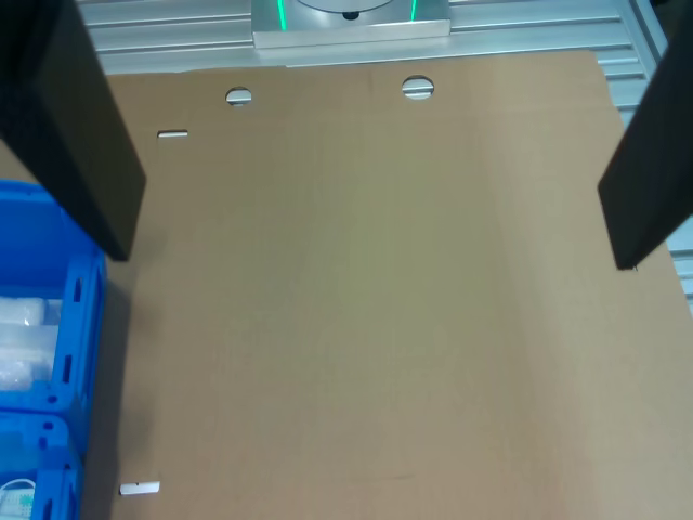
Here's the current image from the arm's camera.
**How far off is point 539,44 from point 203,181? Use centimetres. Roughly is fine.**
About 36 cm, straight-line.

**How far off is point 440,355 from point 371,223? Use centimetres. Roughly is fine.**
About 13 cm, straight-line.

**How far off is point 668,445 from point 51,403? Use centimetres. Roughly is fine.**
About 40 cm, straight-line.

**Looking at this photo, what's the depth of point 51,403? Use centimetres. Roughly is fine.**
The depth is 38 cm.

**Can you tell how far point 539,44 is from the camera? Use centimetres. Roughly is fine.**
It's about 68 cm away.

